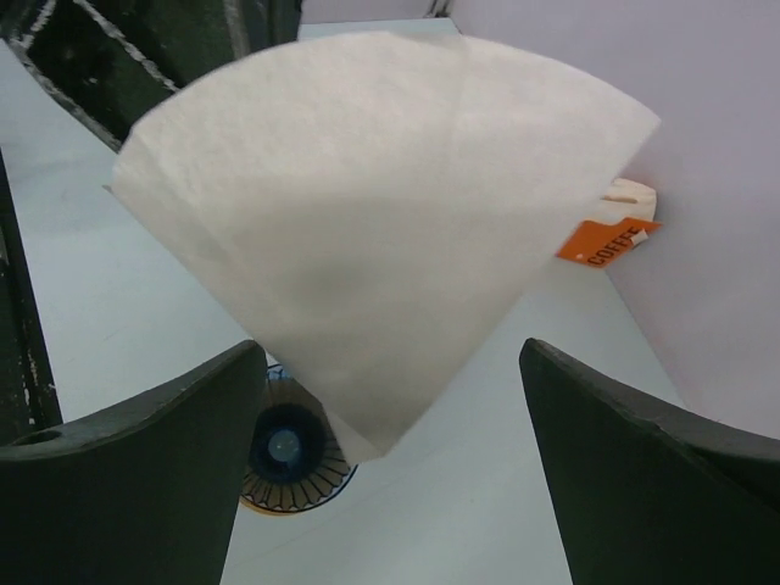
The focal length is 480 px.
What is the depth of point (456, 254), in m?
0.105
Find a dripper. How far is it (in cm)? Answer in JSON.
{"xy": [287, 451], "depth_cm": 37.2}
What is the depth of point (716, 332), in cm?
60.5
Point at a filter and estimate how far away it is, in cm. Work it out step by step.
Position in the image: (378, 233)
Edges: (249, 58), (515, 300)
Apparent span = √((515 - 249)² + (300 - 58)²) = 360 px
Physical span ≈ 7.9 cm
Depth = focal length × physical span / apparent span = 480 × 7.9 / 360 = 10.5 cm
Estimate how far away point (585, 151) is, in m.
0.096
